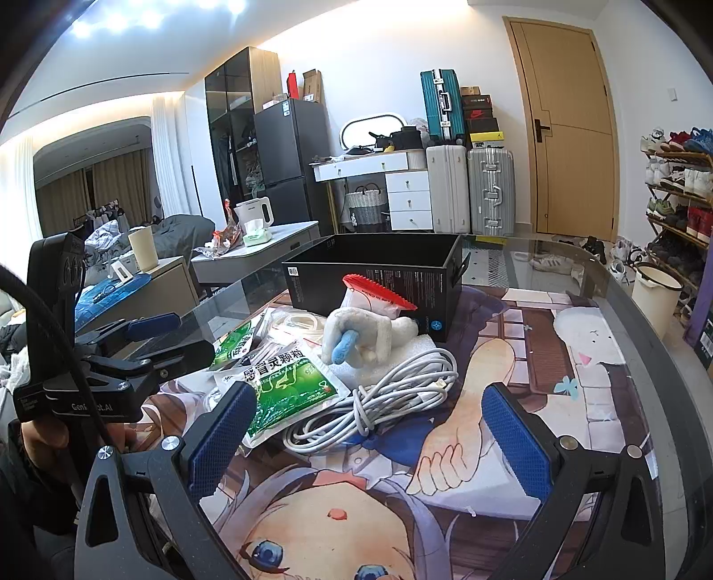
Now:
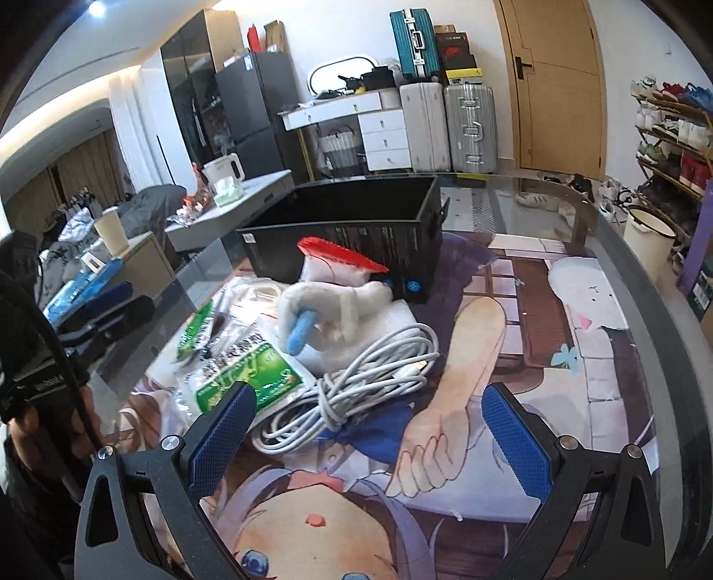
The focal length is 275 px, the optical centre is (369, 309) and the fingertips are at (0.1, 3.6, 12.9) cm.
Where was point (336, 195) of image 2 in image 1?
[371, 243]
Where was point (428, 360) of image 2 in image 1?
[448, 380]
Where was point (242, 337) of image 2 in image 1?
[283, 351]
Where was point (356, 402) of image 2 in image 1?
[383, 413]
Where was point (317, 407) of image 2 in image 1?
[348, 413]
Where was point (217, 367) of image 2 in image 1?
[258, 373]
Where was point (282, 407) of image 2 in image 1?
[315, 412]
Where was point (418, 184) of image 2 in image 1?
[443, 242]
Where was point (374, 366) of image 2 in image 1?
[403, 380]
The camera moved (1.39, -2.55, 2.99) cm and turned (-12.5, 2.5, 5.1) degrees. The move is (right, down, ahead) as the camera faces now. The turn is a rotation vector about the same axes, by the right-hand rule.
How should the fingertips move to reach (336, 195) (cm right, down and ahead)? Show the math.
Match in image 1: (371, 243)
Lens distortion: too large to triangulate
Estimated depth ≈ 30.4 cm
Right of the camera ≈ -4.0 cm
Down from the camera ≈ -13.5 cm
Offset = (right, down, depth) - fingertips = (-4.0, -13.5, 30.4) - (0.1, 3.6, 12.9) = (-4.1, -17.1, 17.5) cm
Would the fingertips close on that exact spot? no
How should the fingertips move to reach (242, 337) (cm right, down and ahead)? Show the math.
Match in image 1: (283, 351)
Lens distortion: small
Without the rotation = (283, 351) rotated by (12.5, -2.5, -5.1) degrees = (272, 299)
Parallax in y = 299 - 337 = -38 px
Pixels from centre = 299 - 309 = -10 px
Depth = (focal length * move down - pixels from centre * move ahead) / parallax = (275 * (-2.55) - (-10) * 2.99) / (-38) = (-701.25 - (-29.9)) / (-38) = -671.35 / (-38) = 17.7 cm
Right of the camera ≈ -8.9 cm
Down from the camera ≈ 2.0 cm
Offset = (right, down, depth) - fingertips = (-8.9, 2.0, 17.7) - (0.1, 3.6, 12.9) = (-9.0, -1.6, 4.8) cm
Would the fingertips close on that exact spot? no
